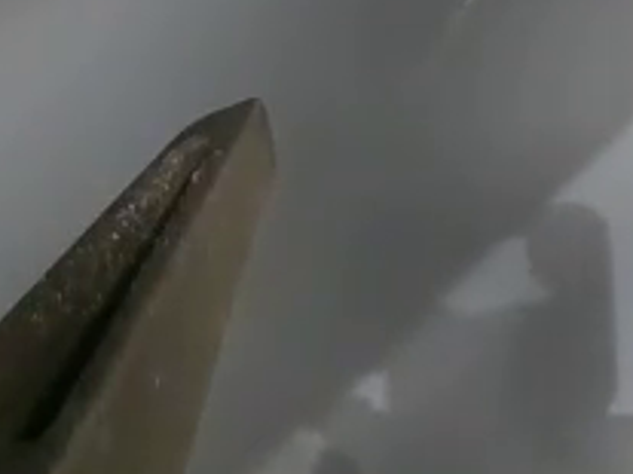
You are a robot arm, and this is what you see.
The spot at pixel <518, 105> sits 230 mm from the camera.
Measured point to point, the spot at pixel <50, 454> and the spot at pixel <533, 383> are 137 mm apart.
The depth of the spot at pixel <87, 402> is 90 mm.
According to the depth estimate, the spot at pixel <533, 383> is 206 mm from the camera.
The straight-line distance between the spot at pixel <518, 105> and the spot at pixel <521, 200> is 24 mm.
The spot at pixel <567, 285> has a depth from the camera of 211 mm.
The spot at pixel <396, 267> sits 225 mm from the camera.
